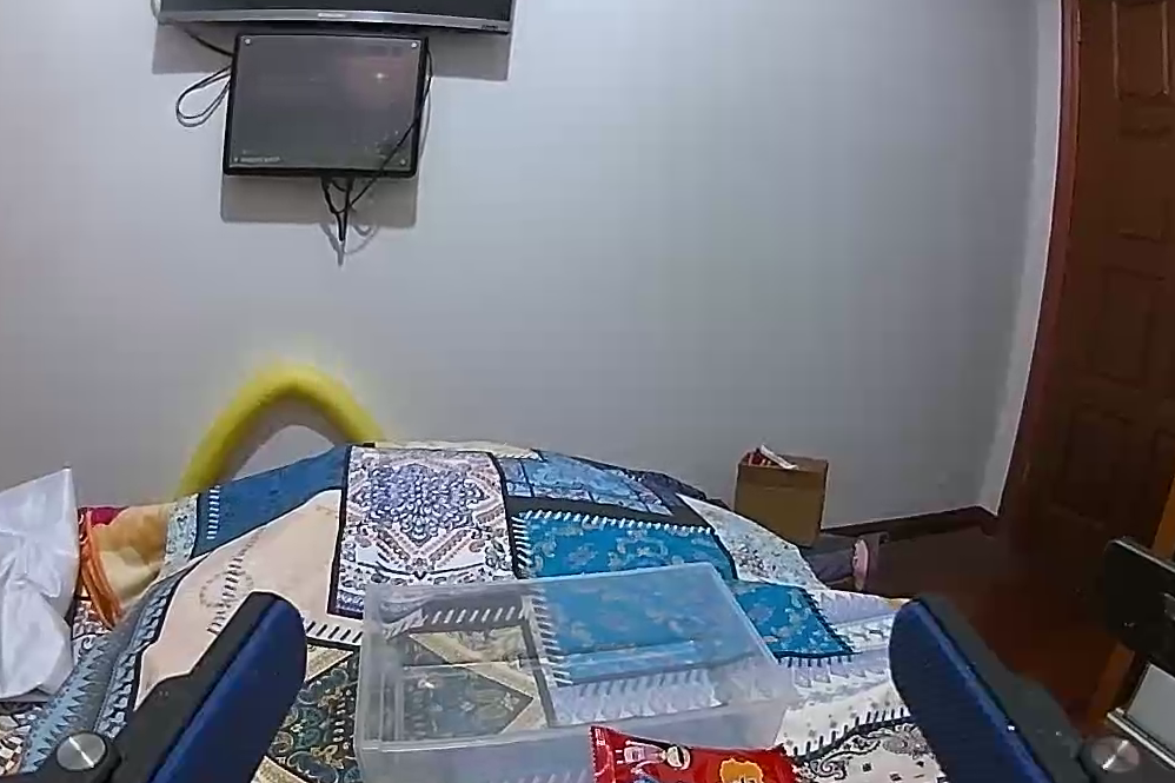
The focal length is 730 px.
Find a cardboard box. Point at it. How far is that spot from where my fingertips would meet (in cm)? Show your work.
Where the fingertips would meet: pixel (599, 583), depth: about 13.1 cm
Cardboard box: pixel (778, 497), depth: about 157.5 cm
Ahead = object depth - fingertip depth = 157.5 - 13.1 = 144.4 cm
Right of the fingertips: about 39.7 cm
Down from the fingertips: about 19.5 cm
Distance = sqrt(ahead^2 + right^2 + down^2) = sqrt(144.4^2 + 39.7^2 + 19.5^2) = 151.0 cm
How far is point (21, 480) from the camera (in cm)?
127.7
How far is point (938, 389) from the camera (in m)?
2.073
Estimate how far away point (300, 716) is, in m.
0.458
